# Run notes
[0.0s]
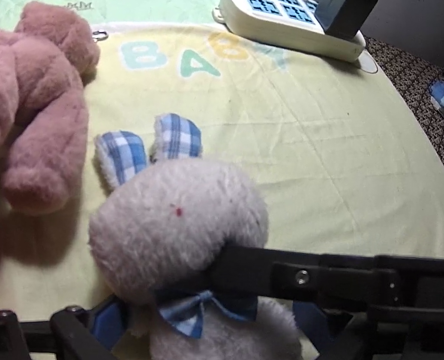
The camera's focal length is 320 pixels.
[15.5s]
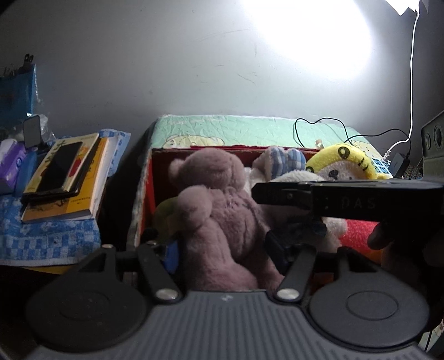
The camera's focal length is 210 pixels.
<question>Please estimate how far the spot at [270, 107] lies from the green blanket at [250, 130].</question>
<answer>Approximately 14.2 cm</answer>
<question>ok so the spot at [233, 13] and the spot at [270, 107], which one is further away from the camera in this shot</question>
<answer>The spot at [270, 107]</answer>
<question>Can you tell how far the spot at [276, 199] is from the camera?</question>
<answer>Approximately 14.3 cm</answer>
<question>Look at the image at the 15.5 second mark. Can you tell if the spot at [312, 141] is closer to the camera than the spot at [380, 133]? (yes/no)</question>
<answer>Yes</answer>
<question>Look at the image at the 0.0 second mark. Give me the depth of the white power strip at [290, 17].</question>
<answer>Approximately 29.7 cm</answer>
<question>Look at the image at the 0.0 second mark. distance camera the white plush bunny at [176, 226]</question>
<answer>Approximately 10.5 cm</answer>
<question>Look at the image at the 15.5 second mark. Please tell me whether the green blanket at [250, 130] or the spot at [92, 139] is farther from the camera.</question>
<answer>The green blanket at [250, 130]</answer>
